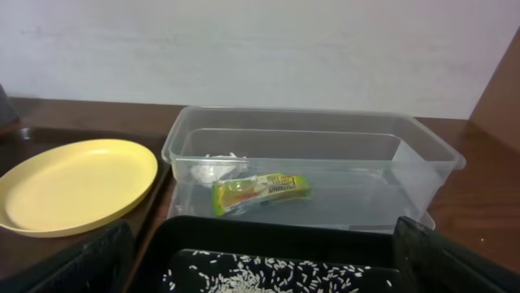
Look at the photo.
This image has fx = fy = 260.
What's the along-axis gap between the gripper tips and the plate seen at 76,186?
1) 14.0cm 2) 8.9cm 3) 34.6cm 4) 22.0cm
4

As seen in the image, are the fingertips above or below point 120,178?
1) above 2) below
2

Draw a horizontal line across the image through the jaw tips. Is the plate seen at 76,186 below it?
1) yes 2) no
2

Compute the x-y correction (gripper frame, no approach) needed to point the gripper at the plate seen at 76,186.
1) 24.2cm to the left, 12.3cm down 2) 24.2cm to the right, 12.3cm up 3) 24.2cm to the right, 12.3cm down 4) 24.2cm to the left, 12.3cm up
1

